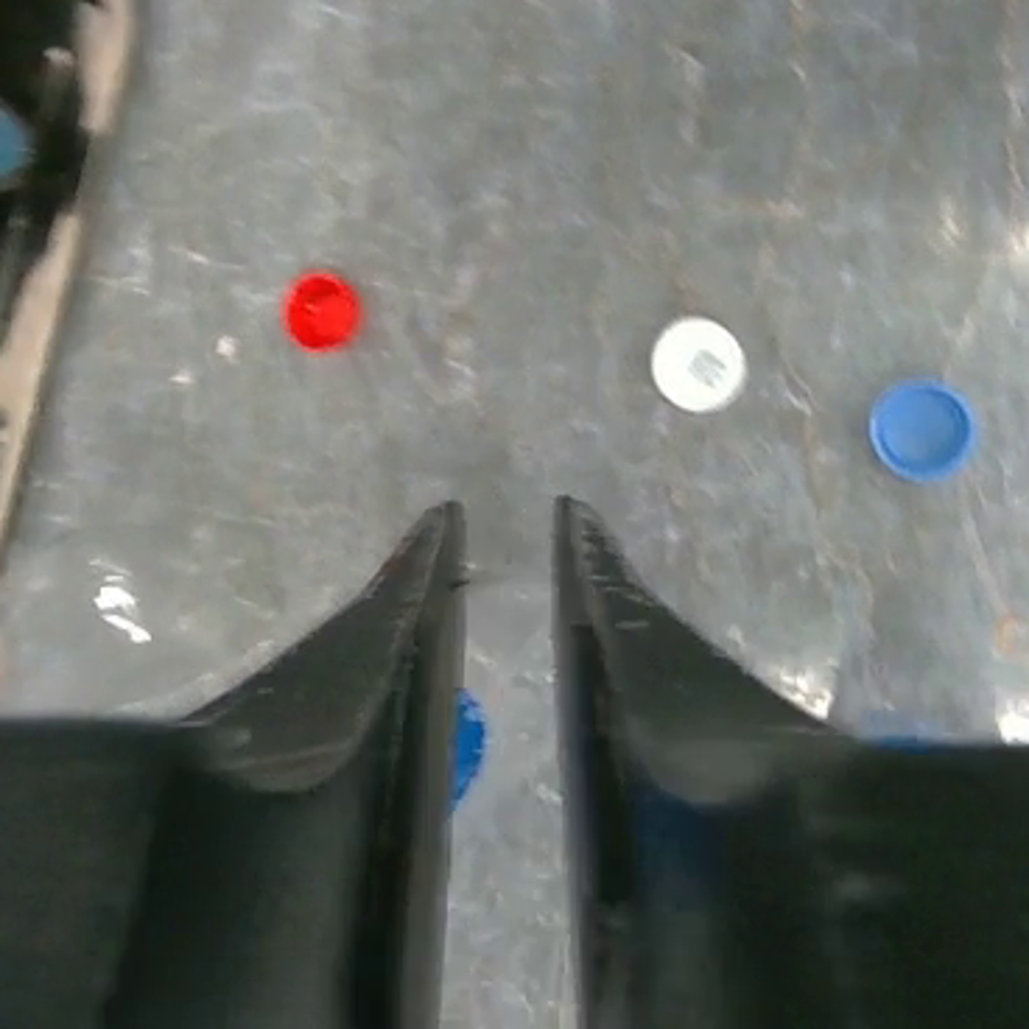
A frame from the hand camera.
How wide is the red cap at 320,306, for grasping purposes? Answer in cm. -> 3.0 centimeters
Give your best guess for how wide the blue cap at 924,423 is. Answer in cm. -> 3.4 centimeters
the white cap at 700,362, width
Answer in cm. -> 3.2 centimeters
